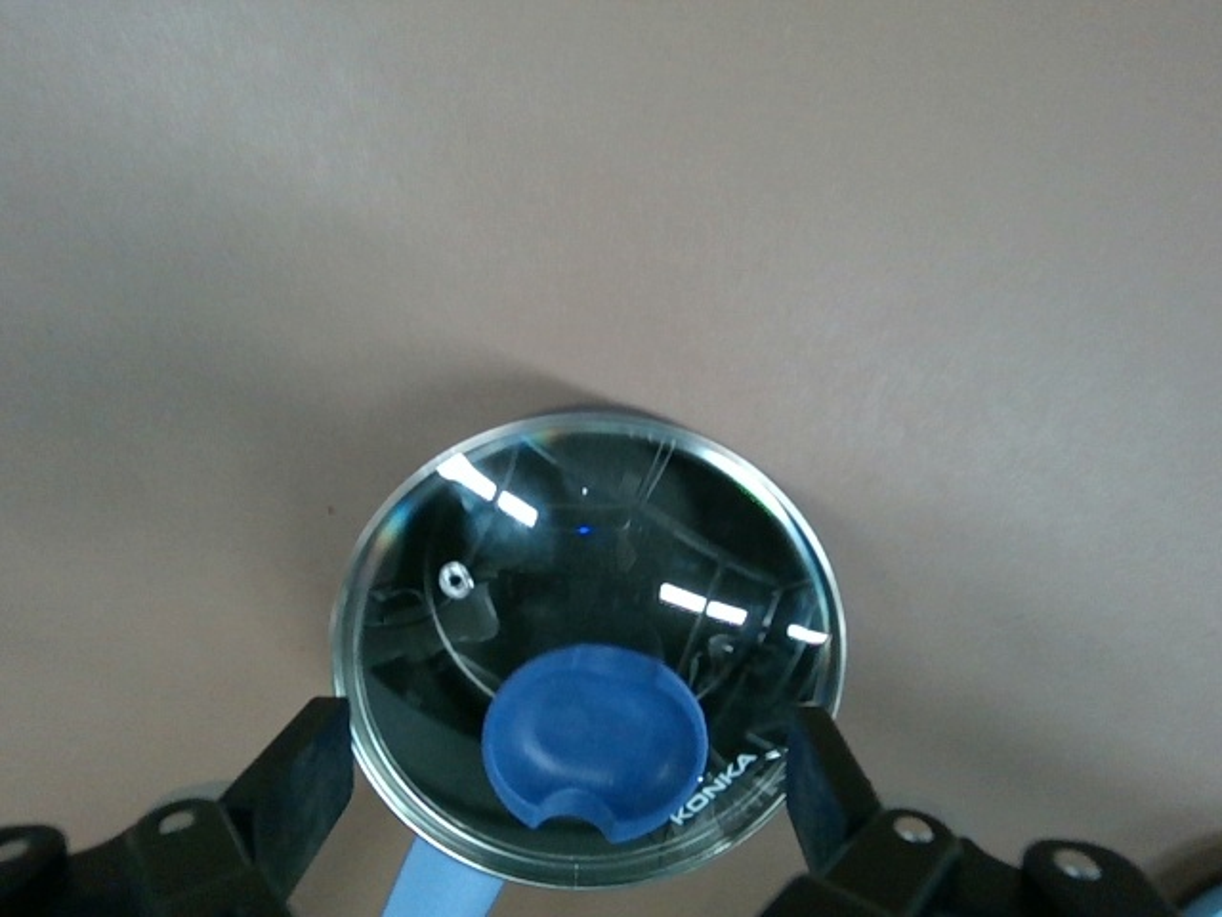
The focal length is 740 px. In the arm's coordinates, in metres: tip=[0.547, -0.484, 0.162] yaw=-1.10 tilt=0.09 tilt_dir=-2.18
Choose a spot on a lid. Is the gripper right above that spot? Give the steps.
Lid: pixel (583, 526)
Going straight down, the gripper lands at: (574, 642)
Offset right in the image ≈ 0.003 m
Offset up in the image ≈ 0.025 m
Image right, in the arm's axes = (cos(yaw), sin(yaw)) = (cos(-1.10), sin(-1.10)) = (0.454, -0.891)
Image up, in the arm's axes = (-sin(yaw), cos(yaw)) = (0.891, 0.454)
Move = offset right × image right + offset up × image up = 0.003 × (0.454, -0.891) + 0.025 × (0.891, 0.454) = (0.024, 0.009) m
New position = tip + move = (0.547, -0.484) + (0.024, 0.009) = (0.571, -0.475) m
Distance to move = √(0.024² + 0.009²) = 0.026 m
Lined up (within 0.02 m)? 0.026 ≥ 0.02, so no
